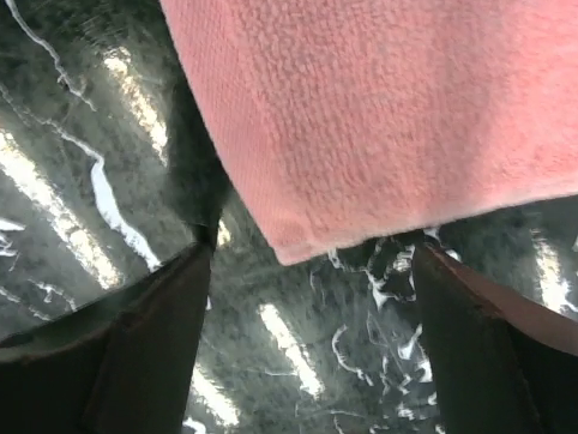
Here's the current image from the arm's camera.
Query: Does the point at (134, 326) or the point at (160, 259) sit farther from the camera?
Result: The point at (160, 259), I'd say.
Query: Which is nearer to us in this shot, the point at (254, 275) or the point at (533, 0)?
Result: The nearer one is the point at (533, 0).
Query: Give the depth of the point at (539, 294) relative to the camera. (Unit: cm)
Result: The point at (539, 294) sits about 17.0 cm away.
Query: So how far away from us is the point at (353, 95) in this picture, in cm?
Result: Maybe 11.9 cm.
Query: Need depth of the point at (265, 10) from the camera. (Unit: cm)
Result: About 10.7 cm.
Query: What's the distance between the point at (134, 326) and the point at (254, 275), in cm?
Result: Straight line: 7.4 cm.
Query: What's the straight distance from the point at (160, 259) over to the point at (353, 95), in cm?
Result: ~8.3 cm
